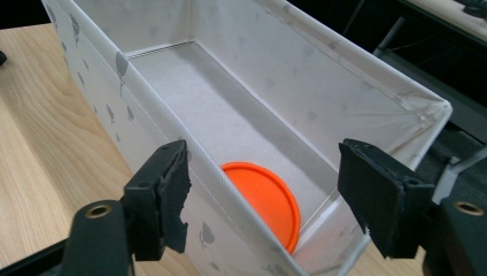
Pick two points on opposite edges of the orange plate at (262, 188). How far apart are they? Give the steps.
True size ≈ 12.5 cm
Edge pixels: (241, 162), (298, 231)
Size in pixels = √((298 - 241)² + (231 - 162)²) = 89 px
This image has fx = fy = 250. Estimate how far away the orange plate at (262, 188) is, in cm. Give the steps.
Depth = focal length × true size / size in pixels = 250 × 12.5 / 89 = 35.1 cm
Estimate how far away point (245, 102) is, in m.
0.484
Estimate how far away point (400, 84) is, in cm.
30.9
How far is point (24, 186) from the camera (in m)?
0.304
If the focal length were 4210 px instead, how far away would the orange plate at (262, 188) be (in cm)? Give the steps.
Depth = focal length × true size / size in pixels = 4210 × 12.5 / 89 = 591.3 cm
